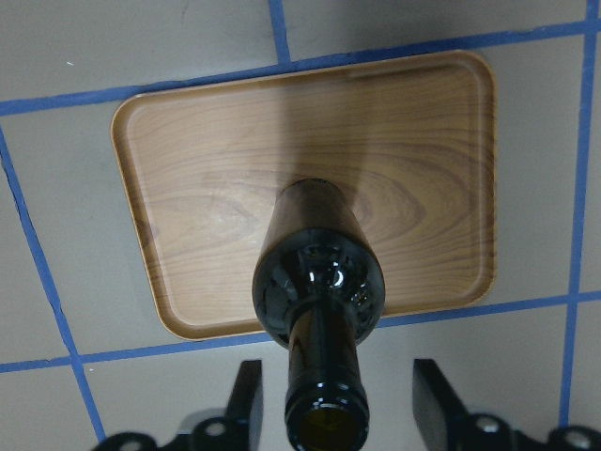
Tell me whether the jaws would still fall short of the wooden tray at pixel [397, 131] once pushed 10 cm along their axis.
Answer: Yes
Can you confirm the wooden tray lies to the right of the end effector?
Answer: Yes
Teleop question: on the wrist feed, do I drive up or down to aim at the wooden tray?
Answer: Up
